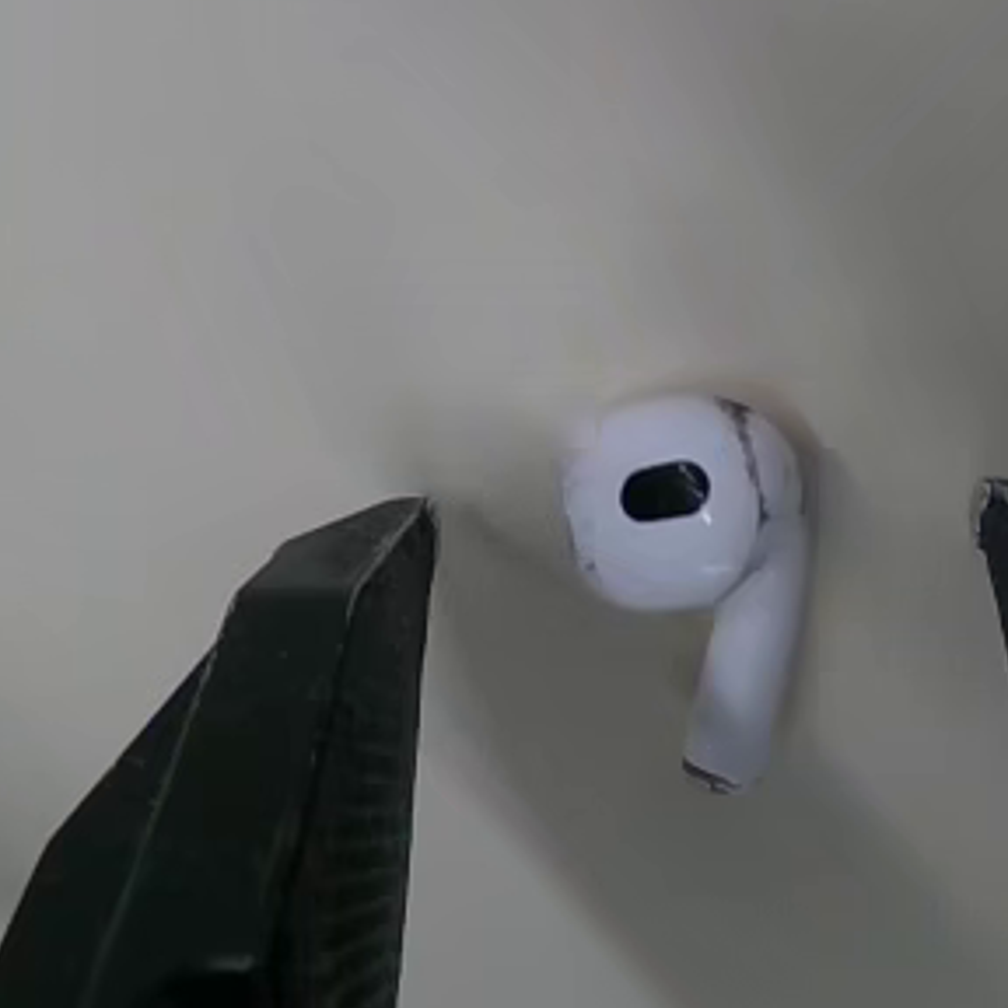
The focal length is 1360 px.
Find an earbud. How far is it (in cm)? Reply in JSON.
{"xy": [684, 488], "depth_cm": 10.0}
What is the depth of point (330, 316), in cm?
10.7
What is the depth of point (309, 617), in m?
0.078
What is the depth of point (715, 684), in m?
0.105
